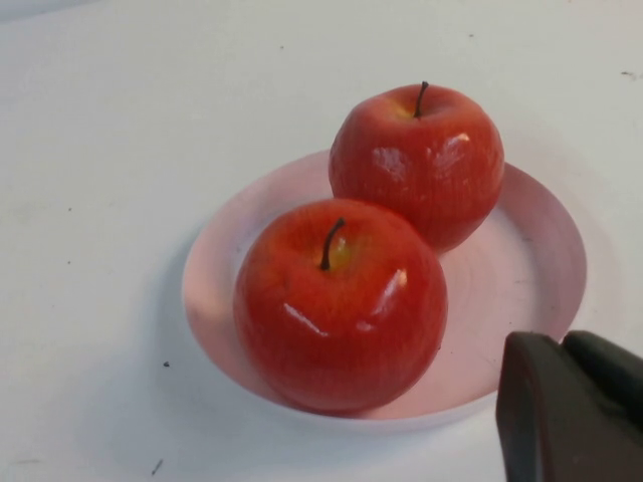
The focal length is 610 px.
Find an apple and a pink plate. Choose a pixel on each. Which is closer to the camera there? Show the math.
Apple: pixel (340, 296), depth ≈ 20.8 cm
Pink plate: pixel (516, 273), depth ≈ 29.1 cm
Depths: 20.8 < 29.1
Answer: apple
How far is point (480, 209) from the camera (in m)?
0.268
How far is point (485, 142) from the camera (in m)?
0.260
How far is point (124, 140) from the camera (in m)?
0.436
